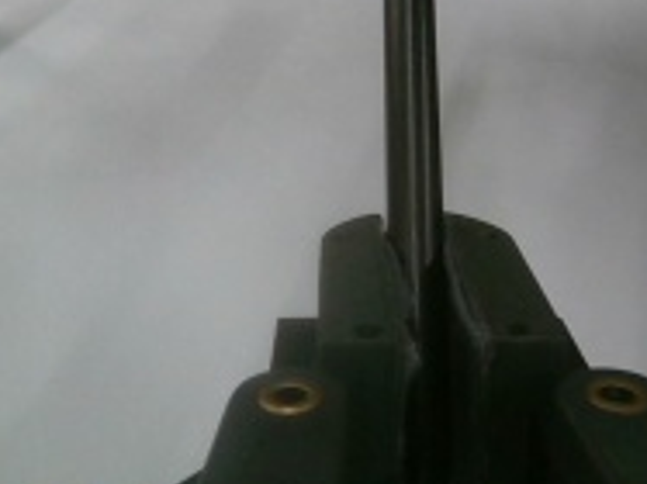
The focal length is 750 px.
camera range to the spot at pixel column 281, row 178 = 26.8cm
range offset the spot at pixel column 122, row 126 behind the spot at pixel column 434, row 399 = 18.8cm
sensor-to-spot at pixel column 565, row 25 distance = 38.0cm
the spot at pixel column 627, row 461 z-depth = 6.1cm
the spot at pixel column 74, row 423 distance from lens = 19.1cm
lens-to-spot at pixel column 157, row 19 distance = 33.3cm
